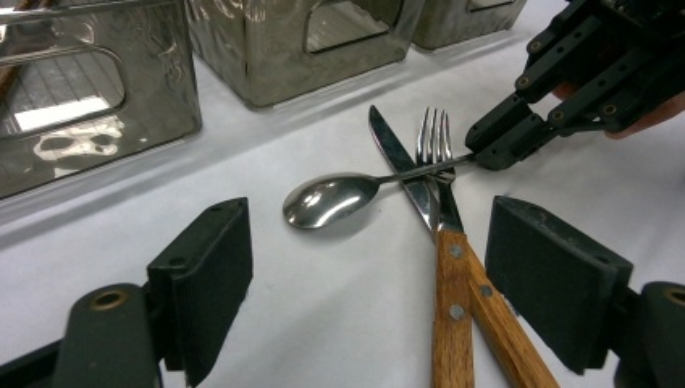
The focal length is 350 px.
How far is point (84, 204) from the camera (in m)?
0.16
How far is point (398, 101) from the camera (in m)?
0.26
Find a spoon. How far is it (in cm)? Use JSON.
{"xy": [328, 198], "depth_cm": 17.8}
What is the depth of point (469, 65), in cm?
31.0
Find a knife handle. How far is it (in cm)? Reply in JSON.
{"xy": [453, 343], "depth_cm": 13.4}
